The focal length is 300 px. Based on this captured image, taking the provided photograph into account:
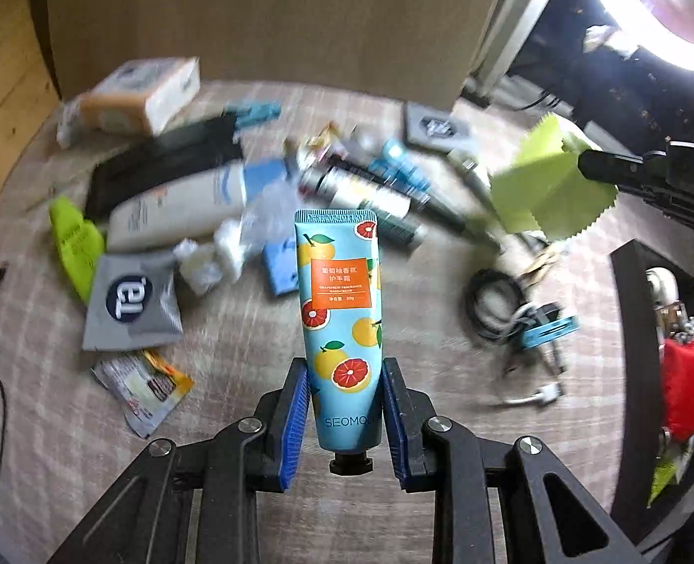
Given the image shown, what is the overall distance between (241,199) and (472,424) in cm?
21.9

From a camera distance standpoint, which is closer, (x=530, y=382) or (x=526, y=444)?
(x=526, y=444)

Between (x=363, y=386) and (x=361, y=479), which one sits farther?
(x=361, y=479)

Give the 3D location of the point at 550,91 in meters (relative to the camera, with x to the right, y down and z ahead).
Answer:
(0.324, -0.305, 0.332)

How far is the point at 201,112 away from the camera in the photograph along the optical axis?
247 millimetres

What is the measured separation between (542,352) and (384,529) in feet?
0.602

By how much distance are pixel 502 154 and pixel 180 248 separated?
330 millimetres

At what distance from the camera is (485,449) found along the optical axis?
6.9 centimetres

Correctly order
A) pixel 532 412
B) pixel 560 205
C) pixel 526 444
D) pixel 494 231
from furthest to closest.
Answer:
1. pixel 494 231
2. pixel 532 412
3. pixel 560 205
4. pixel 526 444

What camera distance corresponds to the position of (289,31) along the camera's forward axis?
22.9 cm

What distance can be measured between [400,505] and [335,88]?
383 millimetres

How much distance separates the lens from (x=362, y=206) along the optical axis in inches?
8.48

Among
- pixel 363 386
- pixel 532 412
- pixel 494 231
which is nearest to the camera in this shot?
pixel 363 386

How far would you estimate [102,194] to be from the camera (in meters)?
0.189

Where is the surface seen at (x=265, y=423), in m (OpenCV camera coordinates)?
(-0.023, 0.041, 0.078)

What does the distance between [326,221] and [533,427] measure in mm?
220

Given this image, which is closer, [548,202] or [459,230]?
[548,202]

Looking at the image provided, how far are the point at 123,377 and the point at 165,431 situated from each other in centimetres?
4.7

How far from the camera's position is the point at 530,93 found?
1.128 feet

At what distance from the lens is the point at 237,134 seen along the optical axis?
9.51 inches

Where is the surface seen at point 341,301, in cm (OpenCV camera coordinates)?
(-0.2, 0.7, 11.0)

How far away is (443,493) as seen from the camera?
2.12 inches

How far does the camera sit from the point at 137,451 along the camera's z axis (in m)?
0.141
